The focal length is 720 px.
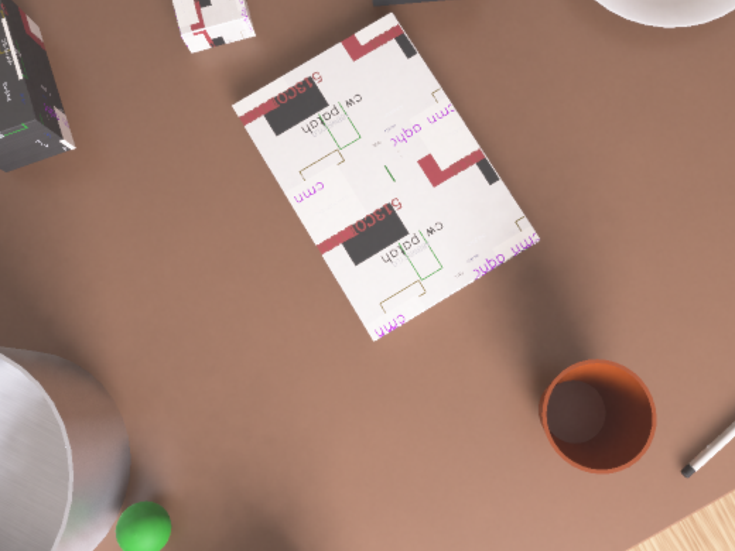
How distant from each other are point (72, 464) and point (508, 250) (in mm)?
371

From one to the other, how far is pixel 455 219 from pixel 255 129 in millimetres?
192

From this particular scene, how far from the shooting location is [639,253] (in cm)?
61.7

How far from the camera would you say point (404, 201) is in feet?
2.02

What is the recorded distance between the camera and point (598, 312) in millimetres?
611

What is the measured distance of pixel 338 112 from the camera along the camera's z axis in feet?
2.07

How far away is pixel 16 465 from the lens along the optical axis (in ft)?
2.00

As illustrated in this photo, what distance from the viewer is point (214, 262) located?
2.074 ft

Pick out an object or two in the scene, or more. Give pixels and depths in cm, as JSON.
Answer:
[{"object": "ball", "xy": [143, 529], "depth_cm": 56.2}, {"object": "cup", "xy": [598, 416], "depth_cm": 59.5}]

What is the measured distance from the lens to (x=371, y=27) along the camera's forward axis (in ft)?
2.10

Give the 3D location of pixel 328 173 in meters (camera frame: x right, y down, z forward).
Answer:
(-0.033, -0.089, 0.623)

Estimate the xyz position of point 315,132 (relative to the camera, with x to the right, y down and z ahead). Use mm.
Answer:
(-45, -125, 629)

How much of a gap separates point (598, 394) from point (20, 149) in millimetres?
530

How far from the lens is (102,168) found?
0.65 m
